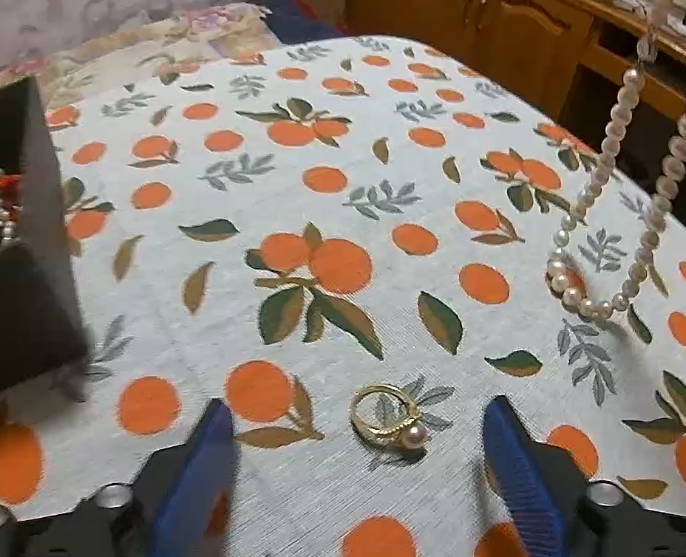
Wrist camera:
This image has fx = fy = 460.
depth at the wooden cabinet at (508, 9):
112.6 cm
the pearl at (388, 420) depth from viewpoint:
13.7 cm
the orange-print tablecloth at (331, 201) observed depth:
20.2 cm
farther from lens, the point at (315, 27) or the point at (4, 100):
the point at (315, 27)
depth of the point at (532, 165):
24.3 cm
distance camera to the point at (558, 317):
17.0 cm
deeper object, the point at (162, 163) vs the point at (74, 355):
the point at (162, 163)
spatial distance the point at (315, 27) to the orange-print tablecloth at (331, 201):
110.4 cm
